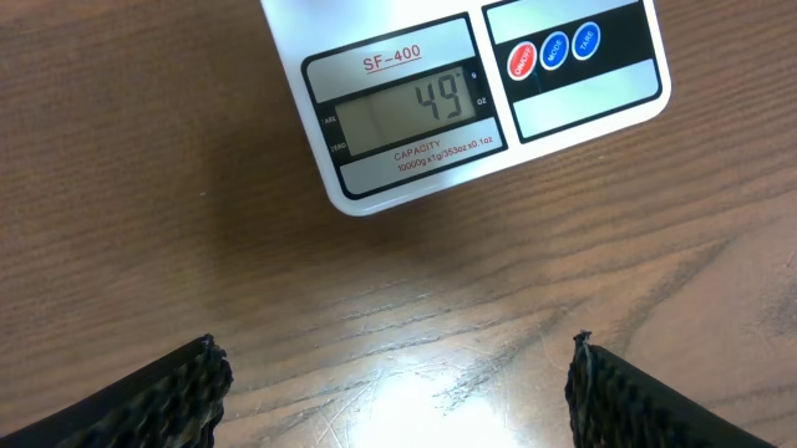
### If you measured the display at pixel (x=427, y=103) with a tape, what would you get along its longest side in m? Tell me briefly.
A ruler laid along the display at pixel (x=427, y=103) would read about 0.051 meters.

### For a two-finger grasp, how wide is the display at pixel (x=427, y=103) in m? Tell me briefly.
For the display at pixel (x=427, y=103), the width is 0.019 meters.

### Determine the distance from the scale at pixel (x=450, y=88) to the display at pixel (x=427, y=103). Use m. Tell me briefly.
distance from the scale at pixel (x=450, y=88) to the display at pixel (x=427, y=103) is roughly 0.011 meters

